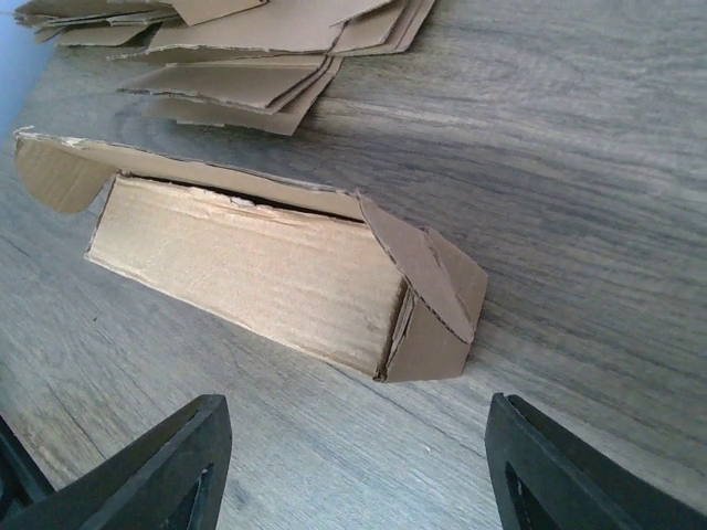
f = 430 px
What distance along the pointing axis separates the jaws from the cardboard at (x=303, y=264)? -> Around 6.8 cm
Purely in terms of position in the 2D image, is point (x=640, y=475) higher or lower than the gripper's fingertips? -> Lower
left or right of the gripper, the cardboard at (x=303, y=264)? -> Left
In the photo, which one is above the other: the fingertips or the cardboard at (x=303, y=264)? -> The cardboard at (x=303, y=264)
